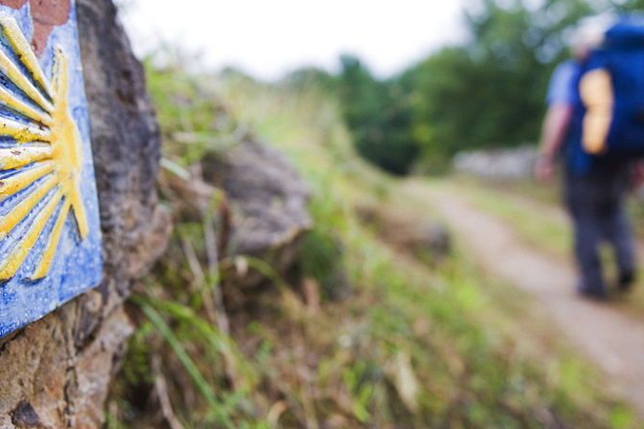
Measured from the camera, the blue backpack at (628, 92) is 133.6 inches away.
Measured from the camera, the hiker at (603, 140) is 134.9 inches away.
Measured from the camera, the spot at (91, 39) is 53.2 inches away.
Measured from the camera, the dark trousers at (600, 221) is 148.0 inches away.
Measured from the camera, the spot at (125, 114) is 55.7 inches away.
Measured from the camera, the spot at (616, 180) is 141.8 inches away.
